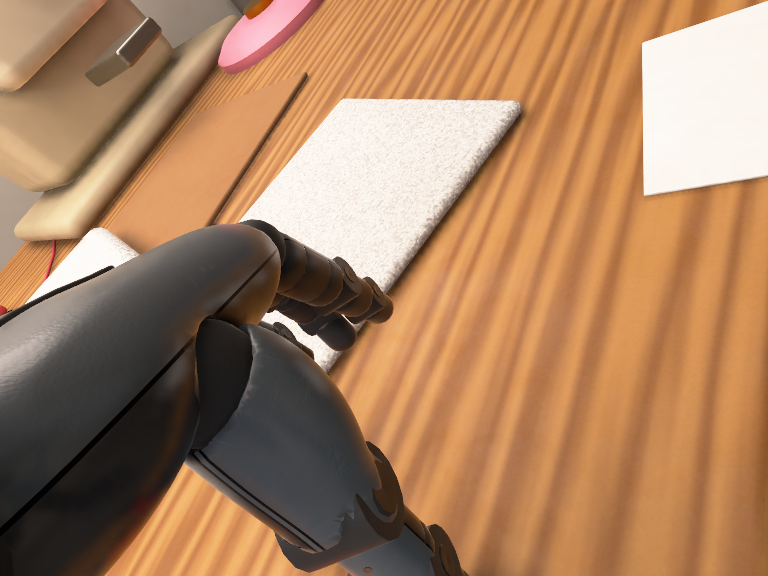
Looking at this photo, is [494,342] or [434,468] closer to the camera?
[434,468]

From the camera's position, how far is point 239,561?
0.37 metres

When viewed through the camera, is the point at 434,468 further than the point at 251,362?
Yes

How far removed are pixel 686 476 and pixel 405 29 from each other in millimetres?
770

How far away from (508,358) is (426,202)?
0.19 meters

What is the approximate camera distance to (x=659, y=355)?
0.29m

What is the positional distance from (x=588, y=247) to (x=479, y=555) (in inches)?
9.23

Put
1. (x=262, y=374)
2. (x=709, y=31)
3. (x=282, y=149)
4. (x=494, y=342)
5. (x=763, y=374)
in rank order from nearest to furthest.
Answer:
1. (x=262, y=374)
2. (x=763, y=374)
3. (x=494, y=342)
4. (x=709, y=31)
5. (x=282, y=149)

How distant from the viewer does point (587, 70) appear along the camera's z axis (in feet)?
1.56

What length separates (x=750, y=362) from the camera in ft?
0.86

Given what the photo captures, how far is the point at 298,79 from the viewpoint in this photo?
893mm

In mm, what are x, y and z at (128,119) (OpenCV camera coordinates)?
(-749, -494, 1344)

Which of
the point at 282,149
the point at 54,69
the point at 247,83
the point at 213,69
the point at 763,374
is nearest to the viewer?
the point at 763,374

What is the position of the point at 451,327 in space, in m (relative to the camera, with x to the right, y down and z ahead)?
(0.057, 0.033, 0.388)

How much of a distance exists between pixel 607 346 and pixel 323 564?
0.27 metres

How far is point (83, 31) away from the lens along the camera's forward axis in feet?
4.04

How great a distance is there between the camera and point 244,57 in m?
1.16

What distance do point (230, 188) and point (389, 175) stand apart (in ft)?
1.22

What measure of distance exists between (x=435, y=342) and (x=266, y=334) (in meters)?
0.31

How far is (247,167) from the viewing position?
80.8 cm

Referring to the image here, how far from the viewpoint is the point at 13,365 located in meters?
0.06

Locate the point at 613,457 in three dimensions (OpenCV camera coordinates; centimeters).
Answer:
(13.7, 10.1, 27.3)

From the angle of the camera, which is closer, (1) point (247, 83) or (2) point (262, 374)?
(2) point (262, 374)
